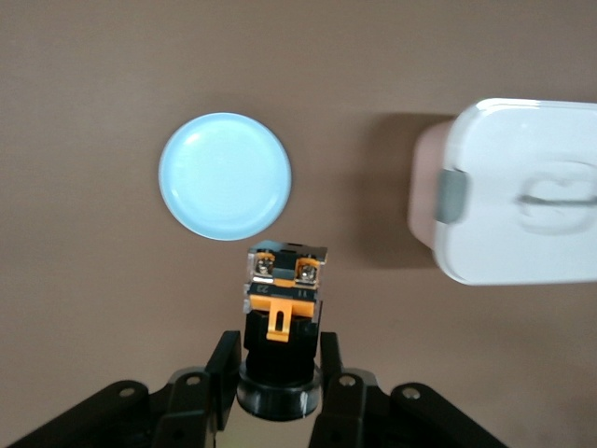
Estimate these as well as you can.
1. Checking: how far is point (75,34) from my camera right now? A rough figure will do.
0.47 m
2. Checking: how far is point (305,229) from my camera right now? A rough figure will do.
0.58 m
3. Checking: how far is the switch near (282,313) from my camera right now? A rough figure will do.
0.14 m
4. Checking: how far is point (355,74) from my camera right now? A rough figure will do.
0.54 m
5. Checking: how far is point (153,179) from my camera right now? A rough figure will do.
0.53 m
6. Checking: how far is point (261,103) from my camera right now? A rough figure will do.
0.53 m
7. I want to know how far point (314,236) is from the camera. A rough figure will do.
0.59 m
